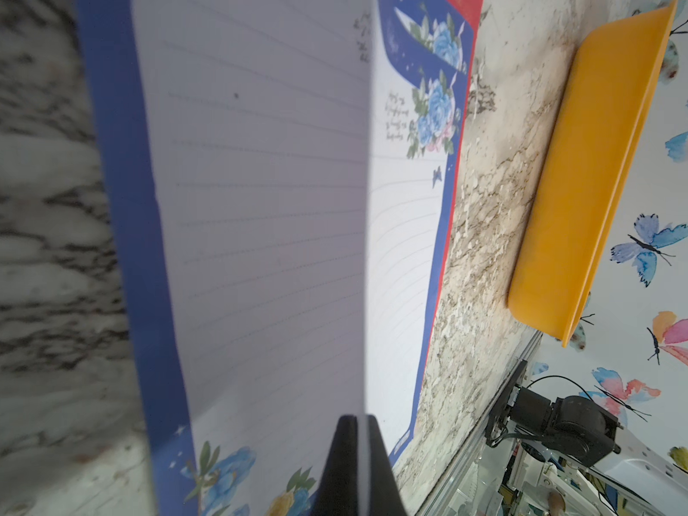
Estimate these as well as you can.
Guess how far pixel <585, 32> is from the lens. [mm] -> Close to 324 millimeters.
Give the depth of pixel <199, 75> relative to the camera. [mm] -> Depth: 66 millimeters.
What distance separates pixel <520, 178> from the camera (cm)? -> About 27.7 centimeters.
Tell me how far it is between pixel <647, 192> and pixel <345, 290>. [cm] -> About 78.6 centimeters, straight-line.
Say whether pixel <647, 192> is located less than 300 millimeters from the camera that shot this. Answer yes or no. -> no
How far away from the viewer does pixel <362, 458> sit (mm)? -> Close to 71 millimeters.
